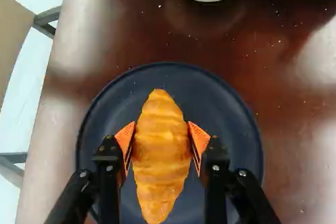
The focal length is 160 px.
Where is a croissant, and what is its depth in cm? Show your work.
Position in the image: (159, 167)
Opposite edges: (161, 89), (161, 222)
Span in pixels = 222 - 89 = 133 px
Physical span ≈ 14.3 cm
Distance = focal length * physical span / span in pixels = 160 * 14.3 / 133 = 17.2 cm
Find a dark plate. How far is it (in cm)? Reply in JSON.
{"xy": [209, 92], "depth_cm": 23.4}
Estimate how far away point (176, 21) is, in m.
0.273
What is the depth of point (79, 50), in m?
0.285
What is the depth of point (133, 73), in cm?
24.9
